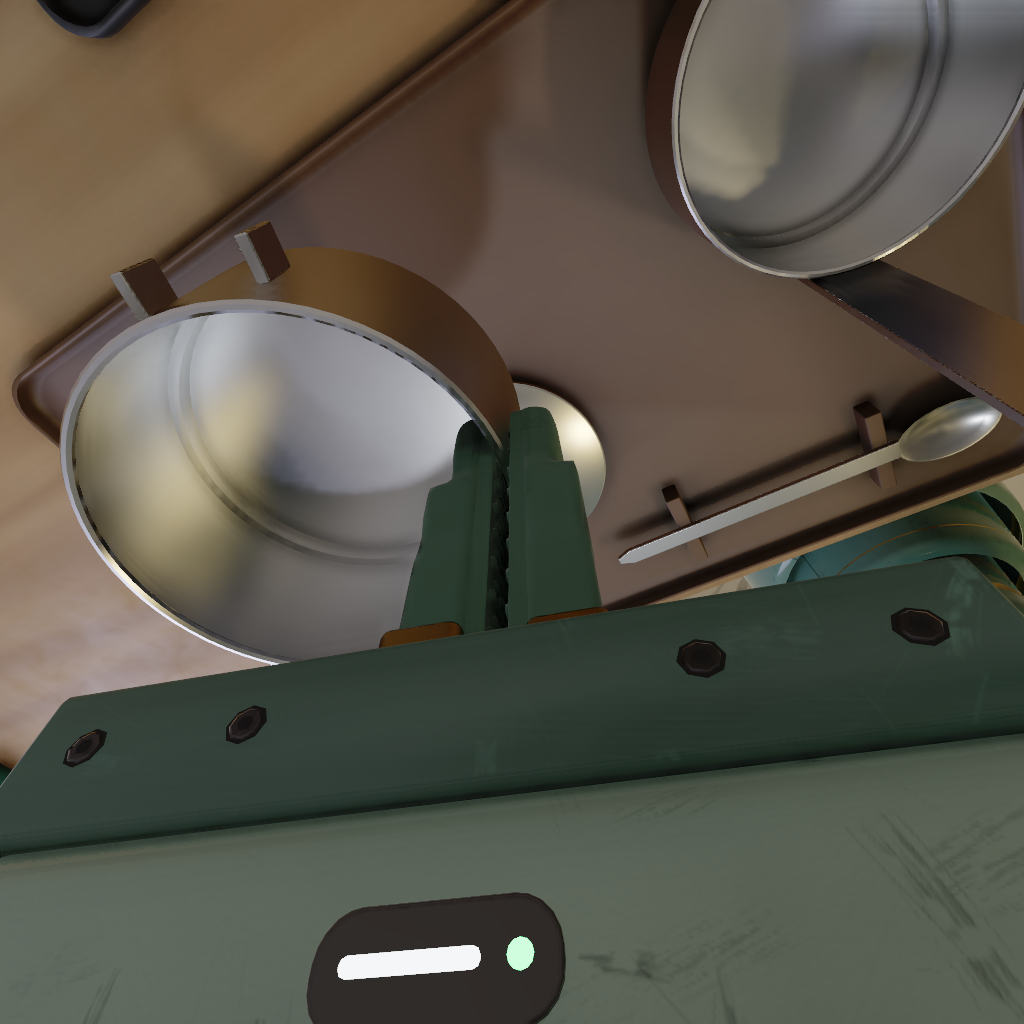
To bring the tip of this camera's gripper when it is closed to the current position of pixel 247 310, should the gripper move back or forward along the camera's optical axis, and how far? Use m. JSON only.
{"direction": "back", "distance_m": 0.040}

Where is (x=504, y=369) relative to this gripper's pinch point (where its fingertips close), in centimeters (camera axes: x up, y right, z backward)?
(2.3, -0.2, -1.3)

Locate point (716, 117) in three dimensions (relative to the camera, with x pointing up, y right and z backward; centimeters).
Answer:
(15.6, 8.1, -22.8)

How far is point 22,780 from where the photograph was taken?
0.066 meters

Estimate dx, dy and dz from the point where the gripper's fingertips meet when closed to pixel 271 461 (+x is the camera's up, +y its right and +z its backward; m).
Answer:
(0.000, -0.081, -0.043)

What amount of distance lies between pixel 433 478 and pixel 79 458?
0.098 meters

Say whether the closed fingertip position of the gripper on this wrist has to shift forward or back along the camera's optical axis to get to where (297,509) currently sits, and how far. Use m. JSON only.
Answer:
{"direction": "forward", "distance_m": 0.055}

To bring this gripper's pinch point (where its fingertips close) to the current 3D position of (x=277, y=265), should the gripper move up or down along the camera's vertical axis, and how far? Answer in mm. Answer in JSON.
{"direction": "up", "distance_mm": 36}

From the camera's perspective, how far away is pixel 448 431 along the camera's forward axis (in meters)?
0.188

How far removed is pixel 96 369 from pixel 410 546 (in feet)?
0.376

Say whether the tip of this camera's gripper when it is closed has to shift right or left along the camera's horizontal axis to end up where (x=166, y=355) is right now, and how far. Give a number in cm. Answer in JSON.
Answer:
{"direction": "left", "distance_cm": 9.9}

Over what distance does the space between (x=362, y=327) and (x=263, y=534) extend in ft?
0.386

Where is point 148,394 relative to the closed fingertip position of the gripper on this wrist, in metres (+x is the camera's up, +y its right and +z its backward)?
(0.016, -0.102, -0.011)

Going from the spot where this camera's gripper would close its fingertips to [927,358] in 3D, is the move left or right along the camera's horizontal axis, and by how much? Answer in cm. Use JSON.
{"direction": "right", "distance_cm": 11.2}

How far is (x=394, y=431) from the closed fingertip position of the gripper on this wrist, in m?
0.054

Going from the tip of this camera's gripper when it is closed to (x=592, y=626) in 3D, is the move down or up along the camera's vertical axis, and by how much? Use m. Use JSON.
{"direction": "down", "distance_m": 0.030}

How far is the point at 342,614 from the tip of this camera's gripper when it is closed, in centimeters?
8.7

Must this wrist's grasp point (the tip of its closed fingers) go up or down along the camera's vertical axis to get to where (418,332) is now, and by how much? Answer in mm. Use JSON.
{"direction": "up", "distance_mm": 22}

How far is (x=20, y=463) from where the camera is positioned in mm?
331

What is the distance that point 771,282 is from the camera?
26.5 cm
